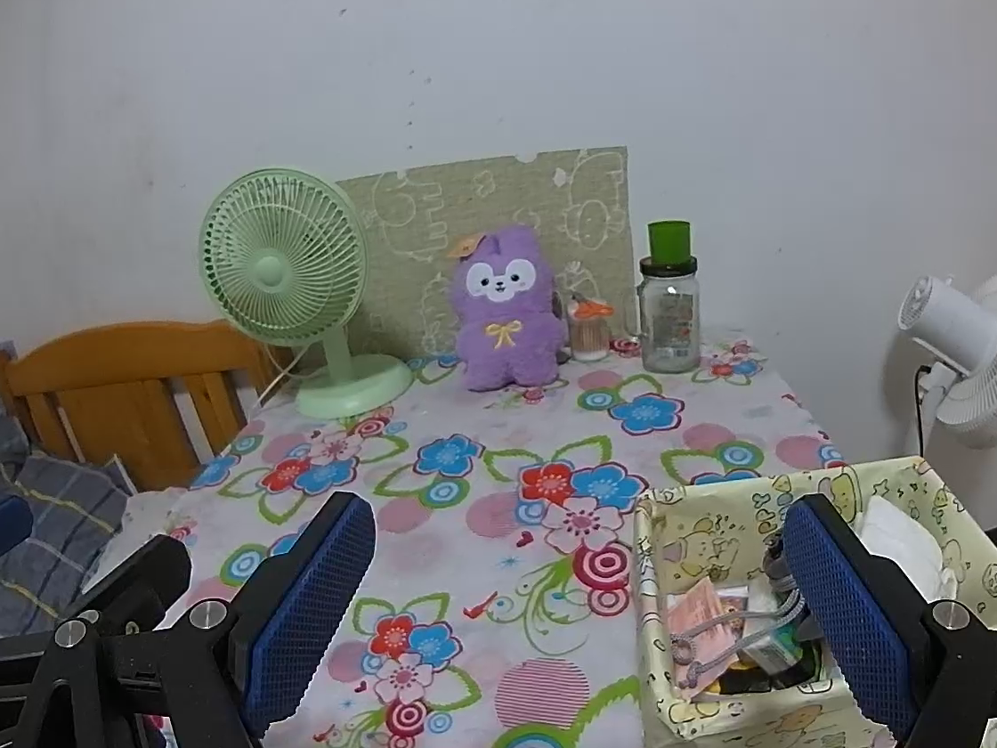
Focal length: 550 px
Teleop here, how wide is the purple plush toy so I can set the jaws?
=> about 12.6 centimeters
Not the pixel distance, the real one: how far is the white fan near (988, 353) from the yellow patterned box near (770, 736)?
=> about 70.9 centimeters
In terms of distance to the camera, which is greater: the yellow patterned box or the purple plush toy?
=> the purple plush toy
